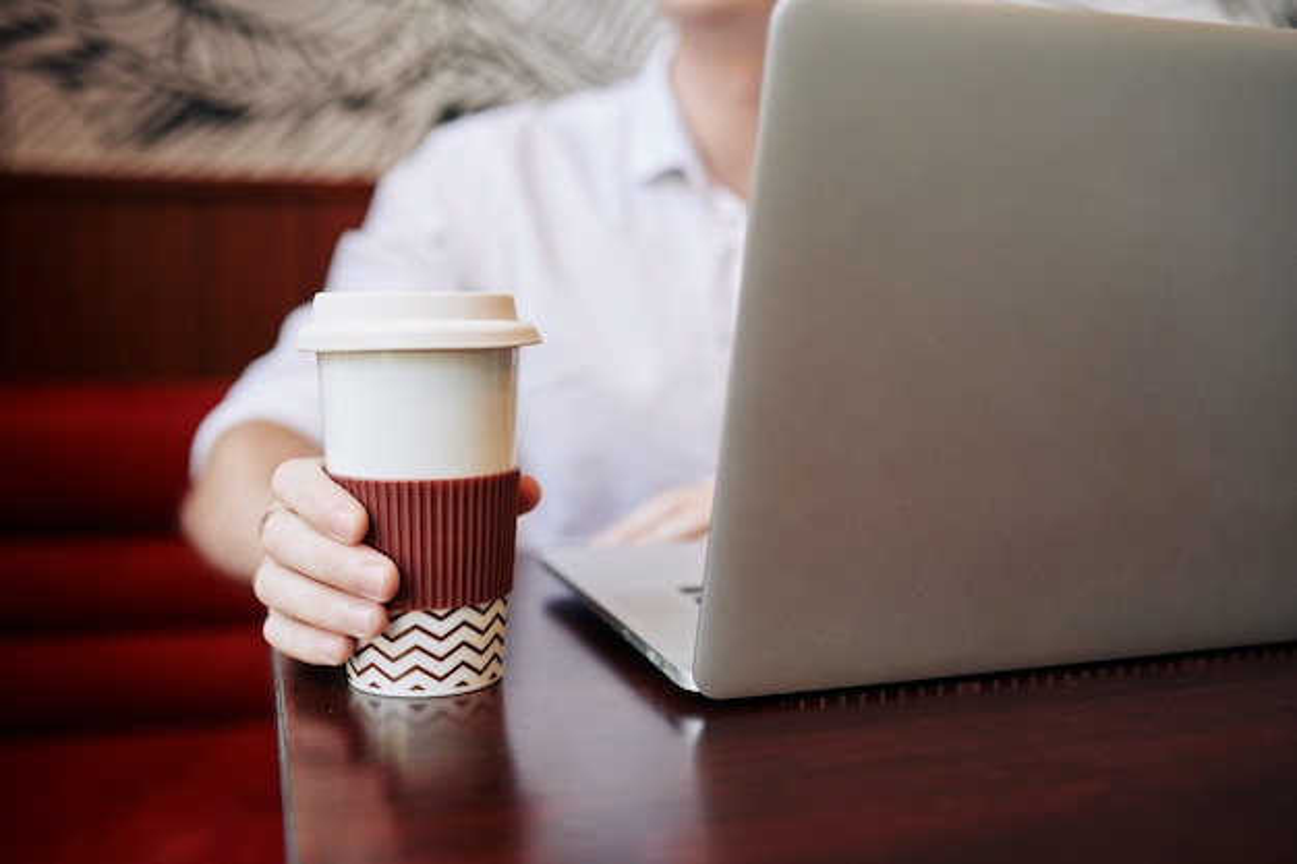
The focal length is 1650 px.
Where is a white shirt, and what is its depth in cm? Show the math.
Location: (570, 278)
Edges: (284, 324), (736, 274)
Size in pixels = √((736 - 284)² + (324 - 274)²) = 455 px
Physical size ≈ 34.8 cm
Depth = focal length · physical size / size in pixels = 1650 · 34.8 / 455 = 126.2 cm
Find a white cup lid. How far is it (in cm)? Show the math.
Location: (413, 322)
Edges: (299, 332), (535, 328)
Size in pixels = √((535 - 299)² + (332 - 328)²) = 236 px
Physical size ≈ 8.1 cm
Depth = focal length · physical size / size in pixels = 1650 · 8.1 / 236 = 56.6 cm
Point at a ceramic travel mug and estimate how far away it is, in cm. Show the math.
Location: (427, 471)
Edges: (411, 293), (448, 695)
Size in pixels = √((448 - 411)² + (695 - 293)²) = 404 px
Physical size ≈ 14.2 cm
Depth = focal length · physical size / size in pixels = 1650 · 14.2 / 404 = 58.0 cm
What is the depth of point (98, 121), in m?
1.68
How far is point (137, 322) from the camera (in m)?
1.74
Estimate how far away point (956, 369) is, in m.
0.56
